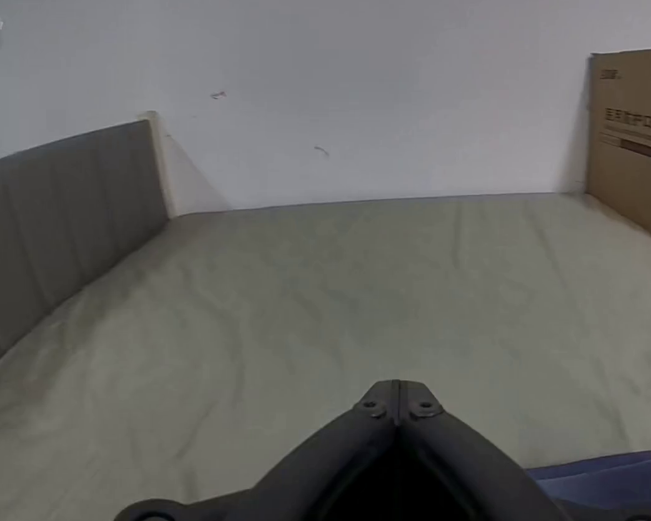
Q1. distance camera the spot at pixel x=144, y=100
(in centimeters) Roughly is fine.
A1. The z-distance from the camera to the spot at pixel x=144, y=100 is 110 centimeters.

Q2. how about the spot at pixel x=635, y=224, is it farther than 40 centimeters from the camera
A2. Yes.

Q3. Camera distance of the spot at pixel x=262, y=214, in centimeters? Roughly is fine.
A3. The camera sees the spot at pixel x=262, y=214 at a depth of 111 centimeters.

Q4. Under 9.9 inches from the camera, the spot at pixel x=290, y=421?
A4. No.

